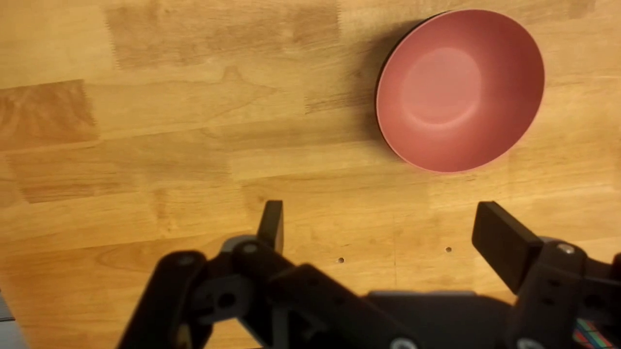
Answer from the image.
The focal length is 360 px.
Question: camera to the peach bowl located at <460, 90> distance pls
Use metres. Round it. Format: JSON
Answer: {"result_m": 0.43}

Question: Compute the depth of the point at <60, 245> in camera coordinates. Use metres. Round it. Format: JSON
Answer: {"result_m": 0.52}

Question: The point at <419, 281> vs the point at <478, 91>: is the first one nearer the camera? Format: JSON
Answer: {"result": false}

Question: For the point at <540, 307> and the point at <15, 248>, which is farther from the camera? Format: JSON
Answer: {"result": "point at <15, 248>"}

